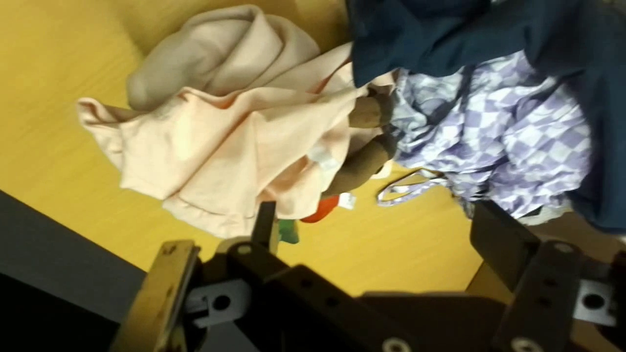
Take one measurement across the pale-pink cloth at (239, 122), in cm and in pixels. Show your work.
Real size ~ 17.5 cm
Endpoints: (129, 78), (342, 163)
Size in pixels = sqrt((342 - 129)**2 + (163 - 78)**2) = 229 px
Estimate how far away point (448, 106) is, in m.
0.336
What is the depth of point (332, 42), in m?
0.341
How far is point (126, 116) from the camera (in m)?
0.243
